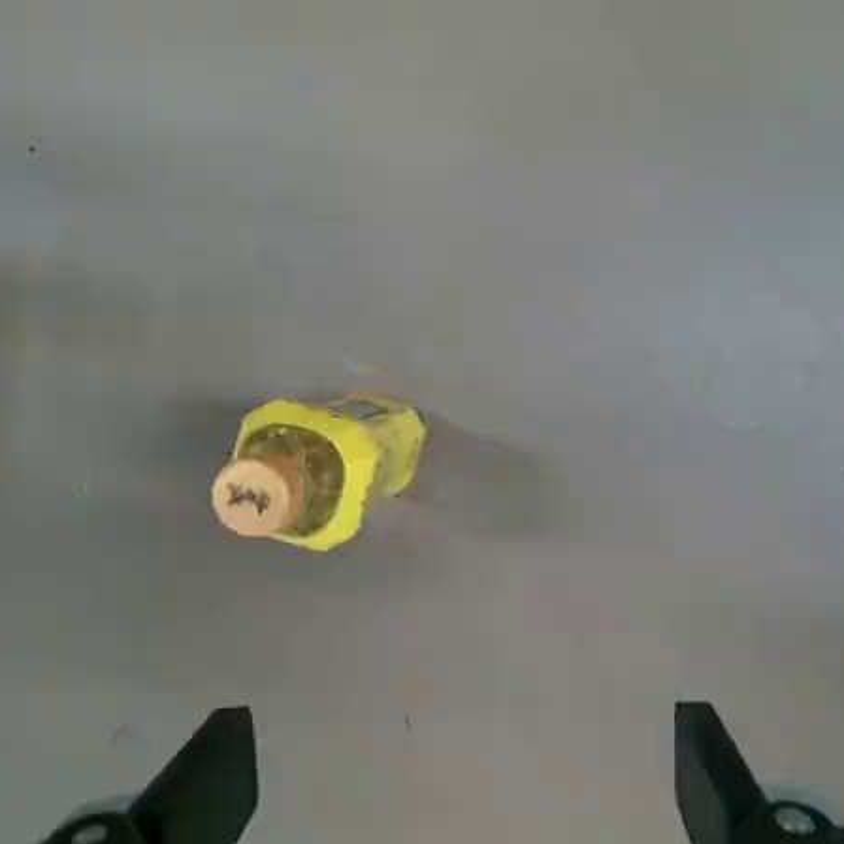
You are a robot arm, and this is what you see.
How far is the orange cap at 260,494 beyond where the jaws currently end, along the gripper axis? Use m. roughly 0.114 meters
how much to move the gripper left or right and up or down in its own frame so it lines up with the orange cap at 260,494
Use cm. left: 8.3 centimeters, up: 2.7 centimeters
